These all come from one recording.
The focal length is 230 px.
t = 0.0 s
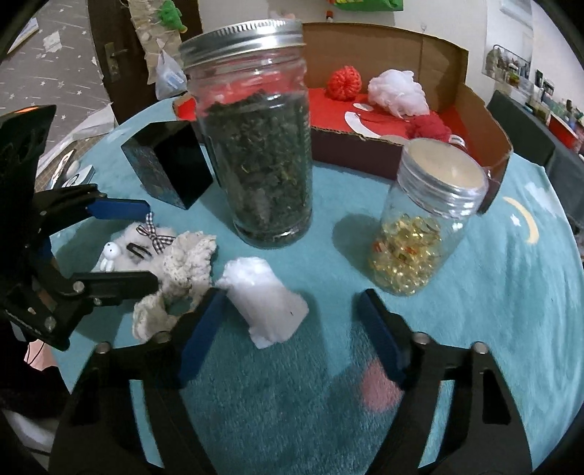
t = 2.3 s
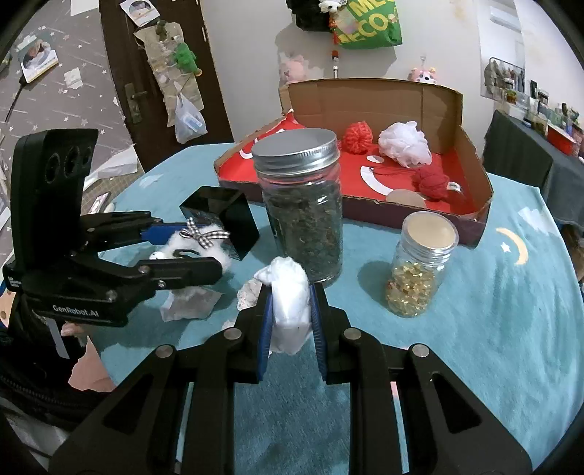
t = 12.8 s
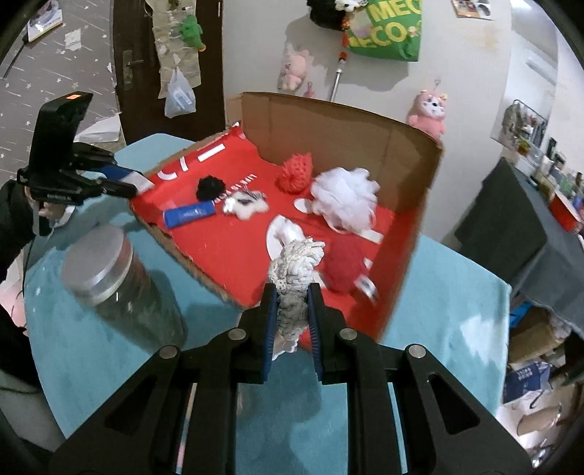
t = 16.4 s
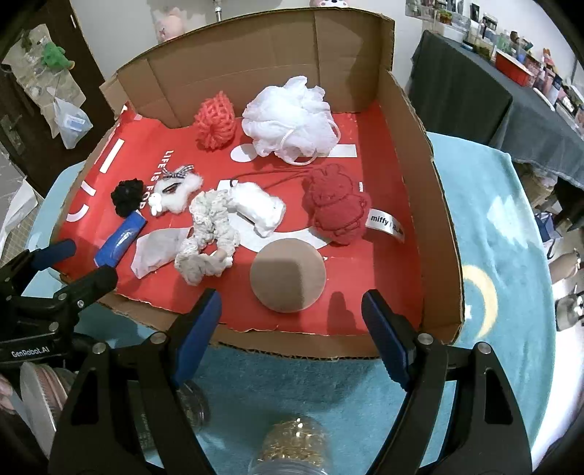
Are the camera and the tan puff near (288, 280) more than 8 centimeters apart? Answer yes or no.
yes
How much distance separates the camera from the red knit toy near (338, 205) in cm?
15.4 centimeters
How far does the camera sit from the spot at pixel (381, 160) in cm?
19.3 centimeters
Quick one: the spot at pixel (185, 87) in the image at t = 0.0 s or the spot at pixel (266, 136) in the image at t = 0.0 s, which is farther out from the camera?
the spot at pixel (185, 87) in the image at t = 0.0 s
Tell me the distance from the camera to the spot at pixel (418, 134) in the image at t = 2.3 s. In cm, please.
30.8 centimeters
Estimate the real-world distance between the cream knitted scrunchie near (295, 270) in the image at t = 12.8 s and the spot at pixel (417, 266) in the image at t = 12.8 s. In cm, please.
22.6 centimeters
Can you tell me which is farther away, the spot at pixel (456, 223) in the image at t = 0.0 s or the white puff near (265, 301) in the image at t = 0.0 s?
the white puff near (265, 301) in the image at t = 0.0 s
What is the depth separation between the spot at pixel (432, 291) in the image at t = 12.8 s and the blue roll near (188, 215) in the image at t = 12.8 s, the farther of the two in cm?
5.5 centimeters
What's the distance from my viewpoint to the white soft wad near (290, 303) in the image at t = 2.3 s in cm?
10.4 centimeters
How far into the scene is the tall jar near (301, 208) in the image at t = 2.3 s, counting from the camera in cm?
14.2 centimeters
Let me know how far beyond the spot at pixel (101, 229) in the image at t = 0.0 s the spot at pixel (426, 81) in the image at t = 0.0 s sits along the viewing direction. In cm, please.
8.3 centimeters
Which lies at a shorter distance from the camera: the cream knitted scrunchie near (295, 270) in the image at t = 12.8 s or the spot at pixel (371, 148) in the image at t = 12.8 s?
the cream knitted scrunchie near (295, 270) in the image at t = 12.8 s
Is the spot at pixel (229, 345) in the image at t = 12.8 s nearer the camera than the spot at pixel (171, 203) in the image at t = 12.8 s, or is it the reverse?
the spot at pixel (229, 345) in the image at t = 12.8 s
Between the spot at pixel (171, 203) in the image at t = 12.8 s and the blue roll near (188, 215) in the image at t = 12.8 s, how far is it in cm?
5.2 centimeters
